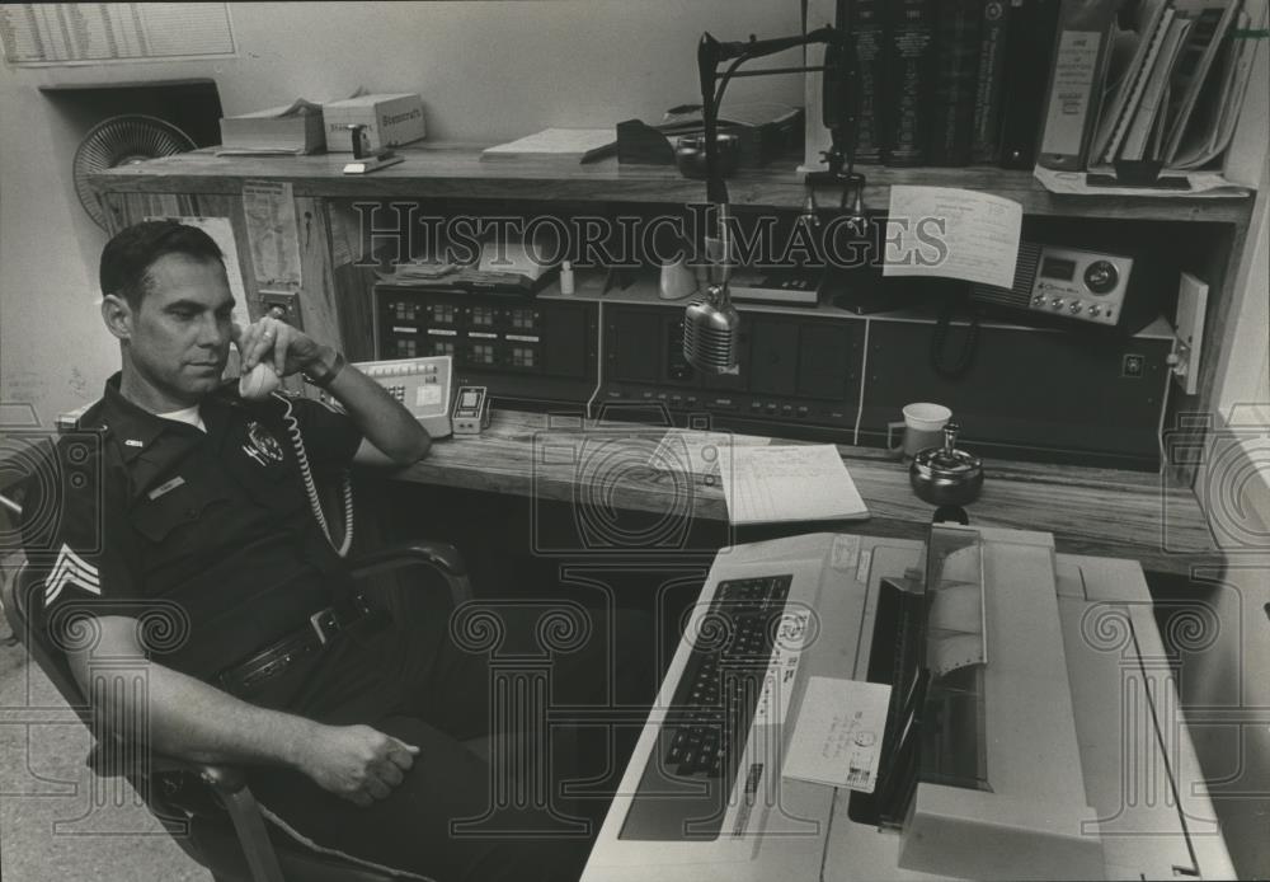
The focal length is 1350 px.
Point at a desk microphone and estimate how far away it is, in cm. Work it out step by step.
Pixel: (714, 308)
Edges: (709, 373), (723, 203)
Size in the image = √((723 − 709)² + (373 − 203)²) = 171 px
True size ≈ 21.2 cm
Depth = focal length × true size ÷ size in the image = 1350 × 21.2 ÷ 171 = 167.4 cm
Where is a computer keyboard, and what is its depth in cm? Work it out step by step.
Pixel: (710, 713)
Edges: (662, 838), (766, 576)
Size in the image = √((766 − 662)² + (838 − 576)²) = 282 px
True size ≈ 32.8 cm
Depth = focal length × true size ÷ size in the image = 1350 × 32.8 ÷ 282 = 157.0 cm
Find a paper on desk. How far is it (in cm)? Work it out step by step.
Pixel: (788, 484)
Edges: (721, 478), (859, 492)
Size in the image = √((859 − 721)² + (492 − 478)²) = 139 px
True size ≈ 20.4 cm
Depth = focal length × true size ÷ size in the image = 1350 × 20.4 ÷ 139 = 198.1 cm
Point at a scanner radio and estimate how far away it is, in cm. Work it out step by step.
Pixel: (1073, 287)
Edges: (975, 285), (1148, 299)
Size in the image = √((1148 − 975)² + (299 − 285)²) = 174 px
True size ≈ 25.1 cm
Depth = focal length × true size ÷ size in the image = 1350 × 25.1 ÷ 174 = 194.7 cm
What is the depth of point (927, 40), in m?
1.901
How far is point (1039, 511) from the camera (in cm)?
193.2
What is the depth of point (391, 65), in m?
2.514
